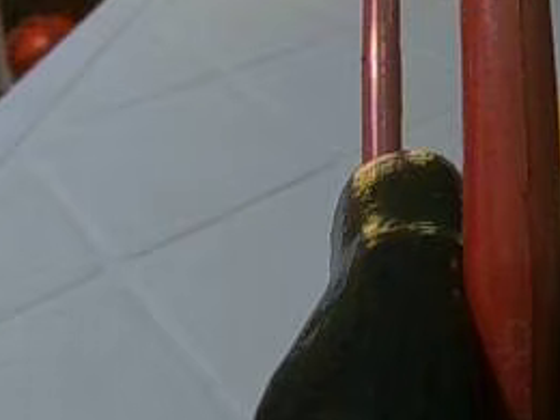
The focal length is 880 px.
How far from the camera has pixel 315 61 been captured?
19.92 inches

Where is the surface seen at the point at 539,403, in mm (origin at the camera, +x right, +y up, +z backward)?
(19, -14, -63)

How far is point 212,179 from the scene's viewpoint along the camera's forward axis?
0.391m

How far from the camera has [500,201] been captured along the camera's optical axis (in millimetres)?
68

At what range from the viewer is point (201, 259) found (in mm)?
341

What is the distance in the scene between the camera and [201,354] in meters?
0.295

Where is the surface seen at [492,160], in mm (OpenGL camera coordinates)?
(17, 4, -69)

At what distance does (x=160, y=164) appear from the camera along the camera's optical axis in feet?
1.322

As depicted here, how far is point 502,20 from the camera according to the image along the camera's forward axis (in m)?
0.074

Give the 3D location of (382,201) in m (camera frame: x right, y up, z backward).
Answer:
(0.010, 0.001, -0.081)

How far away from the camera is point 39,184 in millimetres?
392

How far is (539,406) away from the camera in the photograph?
0.207 feet

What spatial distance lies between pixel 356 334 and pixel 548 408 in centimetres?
1.5
